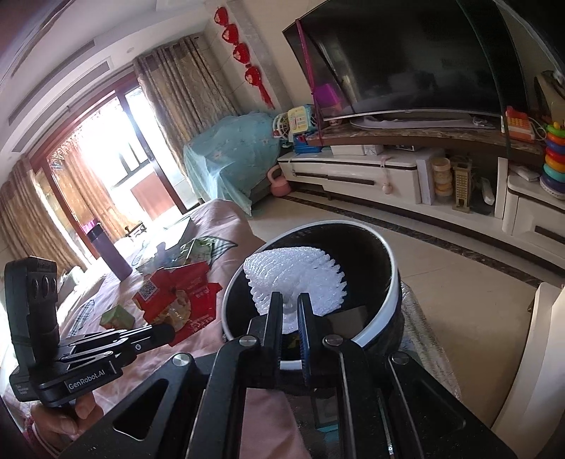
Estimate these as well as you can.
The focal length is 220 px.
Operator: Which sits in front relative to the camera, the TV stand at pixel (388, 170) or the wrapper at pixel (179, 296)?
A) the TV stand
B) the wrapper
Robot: B
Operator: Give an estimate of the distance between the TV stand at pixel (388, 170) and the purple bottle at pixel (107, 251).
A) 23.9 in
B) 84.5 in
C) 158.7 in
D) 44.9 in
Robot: D
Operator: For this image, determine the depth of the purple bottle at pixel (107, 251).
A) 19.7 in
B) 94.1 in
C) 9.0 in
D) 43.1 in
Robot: A
